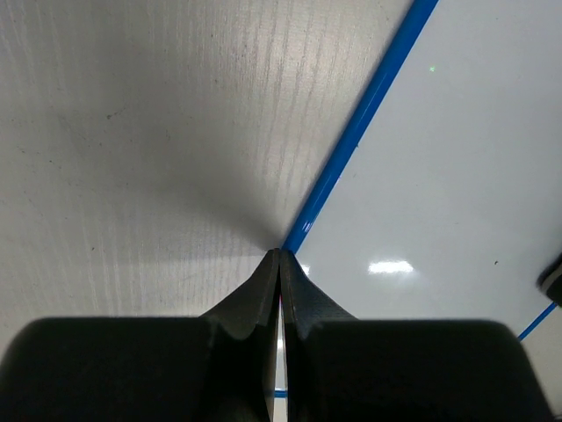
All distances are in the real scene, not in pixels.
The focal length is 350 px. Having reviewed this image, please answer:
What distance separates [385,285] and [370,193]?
5.9 centimetres

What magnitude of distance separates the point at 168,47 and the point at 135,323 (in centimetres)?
9.8

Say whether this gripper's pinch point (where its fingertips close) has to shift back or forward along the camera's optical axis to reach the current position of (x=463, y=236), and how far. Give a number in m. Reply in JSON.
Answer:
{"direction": "forward", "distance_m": 0.026}

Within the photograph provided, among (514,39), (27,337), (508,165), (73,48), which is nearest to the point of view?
(27,337)

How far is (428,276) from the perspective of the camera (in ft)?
0.608

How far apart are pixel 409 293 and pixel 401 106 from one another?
0.345ft

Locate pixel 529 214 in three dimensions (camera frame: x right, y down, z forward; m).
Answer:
(0.129, -0.001, 0.179)

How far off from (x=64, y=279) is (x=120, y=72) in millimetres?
86

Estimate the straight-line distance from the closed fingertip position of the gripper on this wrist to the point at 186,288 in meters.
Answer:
0.045

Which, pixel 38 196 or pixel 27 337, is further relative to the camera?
pixel 38 196

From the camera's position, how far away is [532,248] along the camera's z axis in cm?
19.4

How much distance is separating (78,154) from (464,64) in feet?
0.469

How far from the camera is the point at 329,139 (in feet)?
0.435

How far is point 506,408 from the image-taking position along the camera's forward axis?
1.10 inches

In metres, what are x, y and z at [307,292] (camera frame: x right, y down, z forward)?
(0.007, 0.021, 0.095)

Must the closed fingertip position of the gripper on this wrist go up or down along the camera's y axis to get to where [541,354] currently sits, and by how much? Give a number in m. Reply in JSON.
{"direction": "down", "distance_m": 0.091}

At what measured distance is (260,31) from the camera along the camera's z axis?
109mm

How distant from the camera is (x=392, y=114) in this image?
13.2cm

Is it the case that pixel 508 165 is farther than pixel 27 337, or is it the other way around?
pixel 508 165

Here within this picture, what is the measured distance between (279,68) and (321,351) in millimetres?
105

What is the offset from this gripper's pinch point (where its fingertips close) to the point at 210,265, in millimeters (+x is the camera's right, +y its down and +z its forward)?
(-30, 4, 2)

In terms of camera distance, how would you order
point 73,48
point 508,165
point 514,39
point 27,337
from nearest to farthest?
point 27,337
point 73,48
point 514,39
point 508,165

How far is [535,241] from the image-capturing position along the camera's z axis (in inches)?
7.52

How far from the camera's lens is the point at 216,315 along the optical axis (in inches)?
3.09

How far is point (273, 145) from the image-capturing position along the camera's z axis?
0.129 metres

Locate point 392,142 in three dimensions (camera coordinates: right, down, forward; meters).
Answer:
(0.044, -0.030, 0.139)

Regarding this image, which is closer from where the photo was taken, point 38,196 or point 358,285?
point 38,196
